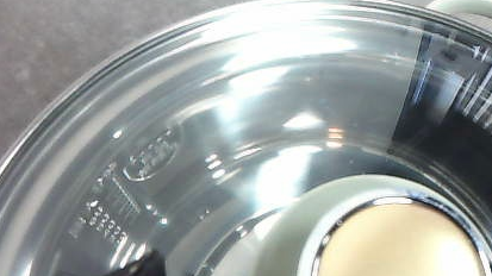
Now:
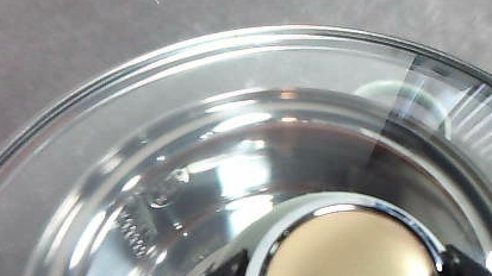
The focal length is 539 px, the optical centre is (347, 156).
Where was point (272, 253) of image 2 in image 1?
moved
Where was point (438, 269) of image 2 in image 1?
moved
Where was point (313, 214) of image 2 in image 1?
moved
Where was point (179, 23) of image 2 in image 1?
out of view
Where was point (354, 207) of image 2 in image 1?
moved
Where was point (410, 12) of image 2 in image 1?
out of view
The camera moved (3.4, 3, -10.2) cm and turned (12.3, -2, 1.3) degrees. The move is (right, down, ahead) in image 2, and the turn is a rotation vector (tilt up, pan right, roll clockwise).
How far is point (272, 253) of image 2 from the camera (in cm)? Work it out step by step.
Same point in image 1: it moved, so can't triangulate
Depth ≈ 11.1 cm
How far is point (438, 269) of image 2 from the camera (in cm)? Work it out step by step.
Same point in image 1: it moved, so can't triangulate
Depth ≈ 11.6 cm
